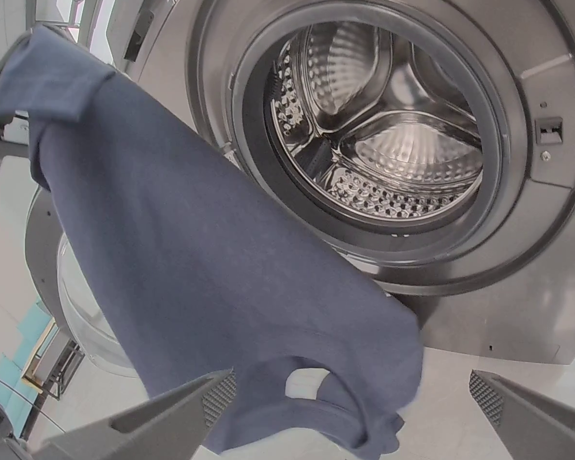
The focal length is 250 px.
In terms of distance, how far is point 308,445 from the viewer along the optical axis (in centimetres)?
46.0

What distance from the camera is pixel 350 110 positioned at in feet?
1.711

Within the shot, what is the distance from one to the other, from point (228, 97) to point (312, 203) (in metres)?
0.208

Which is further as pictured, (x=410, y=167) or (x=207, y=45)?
(x=410, y=167)

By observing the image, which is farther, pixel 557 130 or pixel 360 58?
pixel 360 58

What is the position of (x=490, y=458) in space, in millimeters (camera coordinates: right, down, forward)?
(322, 396, 232)

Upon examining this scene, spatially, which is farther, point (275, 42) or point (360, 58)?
point (360, 58)

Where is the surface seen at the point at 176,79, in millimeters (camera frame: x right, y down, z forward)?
(-158, -202, 311)

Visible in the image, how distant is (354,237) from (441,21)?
1.002 ft

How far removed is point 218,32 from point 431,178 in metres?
0.457

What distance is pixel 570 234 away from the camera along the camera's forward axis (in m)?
0.138

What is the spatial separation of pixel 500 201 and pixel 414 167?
1.135 ft

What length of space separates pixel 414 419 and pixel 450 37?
589 millimetres

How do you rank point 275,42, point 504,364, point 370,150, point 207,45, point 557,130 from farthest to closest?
point 370,150 > point 504,364 > point 207,45 > point 275,42 > point 557,130

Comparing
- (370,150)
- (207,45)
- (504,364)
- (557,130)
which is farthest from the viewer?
(370,150)

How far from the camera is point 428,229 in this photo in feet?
1.037

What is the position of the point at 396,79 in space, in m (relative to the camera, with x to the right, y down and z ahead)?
(0.187, -0.284, 0.398)

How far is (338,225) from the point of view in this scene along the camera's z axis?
404 mm

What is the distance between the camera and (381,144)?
530 millimetres

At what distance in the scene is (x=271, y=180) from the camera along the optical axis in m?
0.380

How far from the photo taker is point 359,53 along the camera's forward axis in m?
0.413

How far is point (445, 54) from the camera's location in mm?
134

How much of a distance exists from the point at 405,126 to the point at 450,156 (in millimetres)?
114
